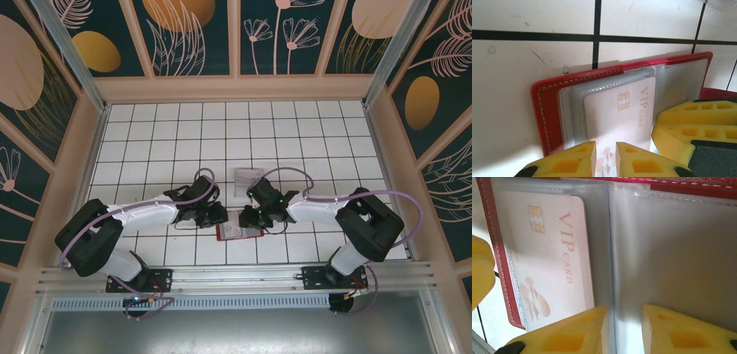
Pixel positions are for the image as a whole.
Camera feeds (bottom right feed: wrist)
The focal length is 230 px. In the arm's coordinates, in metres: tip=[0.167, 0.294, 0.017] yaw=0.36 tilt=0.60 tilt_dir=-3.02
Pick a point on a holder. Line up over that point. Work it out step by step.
Holder: at (715, 182)
Spot straight below the gripper: (629, 314)
Error right in the image: about 0.028 m
Error up in the image: about 0.055 m
Image right, in the arm's axes = (cos(yaw), sin(yaw)) = (cos(0.36), sin(0.36)) = (0.936, 0.352)
Image up, in the arm's axes = (-sin(yaw), cos(yaw)) = (-0.352, 0.936)
Move = error right * image right + error up * image up = 0.028 * (0.936, 0.352) + 0.055 * (-0.352, 0.936) = (0.007, 0.061) m
New position = tip + move = (0.167, 0.294) + (0.007, 0.061) = (0.174, 0.355) m
Distance to move = sqrt(0.007^2 + 0.061^2) = 0.061 m
Lined up before moving (within 0.02 m)? 0.061 >= 0.02, so no
